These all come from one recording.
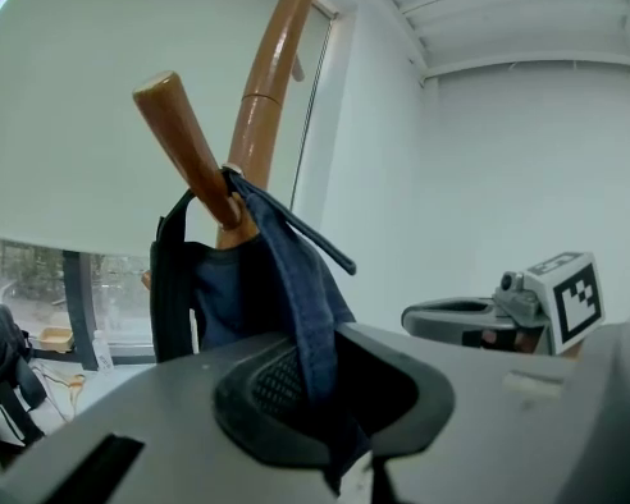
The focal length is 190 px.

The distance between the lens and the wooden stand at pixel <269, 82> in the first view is 4.3 in.
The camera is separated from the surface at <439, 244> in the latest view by 50.8 in.
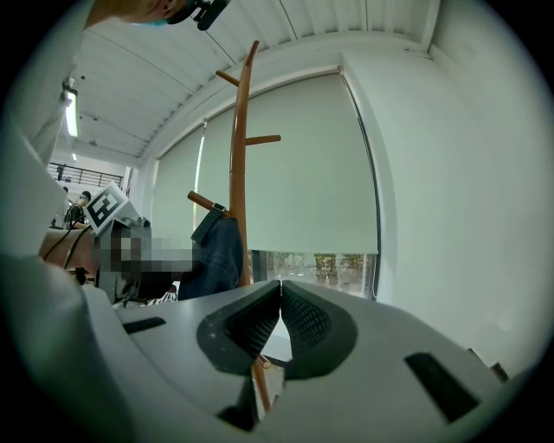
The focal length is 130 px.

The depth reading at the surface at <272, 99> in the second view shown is 40.9 in.
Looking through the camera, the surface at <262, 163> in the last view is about 40.8 in away.
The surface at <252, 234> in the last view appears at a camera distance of 41.1 in.
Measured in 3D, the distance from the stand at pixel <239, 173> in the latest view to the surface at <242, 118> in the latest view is 5.8 in.
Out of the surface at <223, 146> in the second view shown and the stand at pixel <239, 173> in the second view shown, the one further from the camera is the surface at <223, 146> in the second view shown.
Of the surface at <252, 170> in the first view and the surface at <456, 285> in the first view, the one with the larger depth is the surface at <456, 285> in the first view.
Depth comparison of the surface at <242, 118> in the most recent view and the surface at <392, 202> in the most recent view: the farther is the surface at <392, 202> in the most recent view.
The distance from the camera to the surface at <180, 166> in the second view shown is 62.7 in.
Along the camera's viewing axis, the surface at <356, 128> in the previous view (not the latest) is 32.2 in out.
